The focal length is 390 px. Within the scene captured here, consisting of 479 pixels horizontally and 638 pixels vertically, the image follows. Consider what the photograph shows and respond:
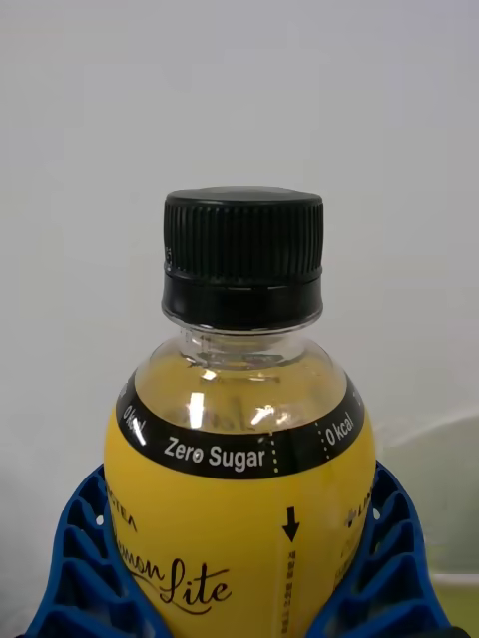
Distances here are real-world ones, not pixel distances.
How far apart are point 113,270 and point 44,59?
10.21 inches

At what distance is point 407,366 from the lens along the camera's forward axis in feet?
1.302

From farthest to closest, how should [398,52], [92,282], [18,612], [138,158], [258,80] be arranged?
[18,612] > [92,282] > [138,158] > [258,80] > [398,52]

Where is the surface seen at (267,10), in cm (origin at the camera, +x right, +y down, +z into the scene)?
(3.0, -30.7, 38.4)

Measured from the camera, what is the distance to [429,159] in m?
0.356

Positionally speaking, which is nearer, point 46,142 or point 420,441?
point 420,441

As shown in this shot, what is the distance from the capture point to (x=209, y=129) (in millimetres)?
424

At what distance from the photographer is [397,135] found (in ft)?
1.186

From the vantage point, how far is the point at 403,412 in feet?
1.339

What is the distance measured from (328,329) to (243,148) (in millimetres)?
214

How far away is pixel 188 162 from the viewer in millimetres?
437

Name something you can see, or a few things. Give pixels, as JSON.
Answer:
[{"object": "bottle", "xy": [240, 478]}]

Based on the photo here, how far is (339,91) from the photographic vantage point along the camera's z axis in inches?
14.65

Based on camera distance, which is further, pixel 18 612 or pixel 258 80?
pixel 18 612

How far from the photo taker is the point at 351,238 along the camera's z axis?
15.51 inches

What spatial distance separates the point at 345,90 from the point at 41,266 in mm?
434

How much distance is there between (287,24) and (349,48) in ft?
0.222

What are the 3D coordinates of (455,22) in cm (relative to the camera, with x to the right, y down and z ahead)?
(18.5, -25.3, 33.1)
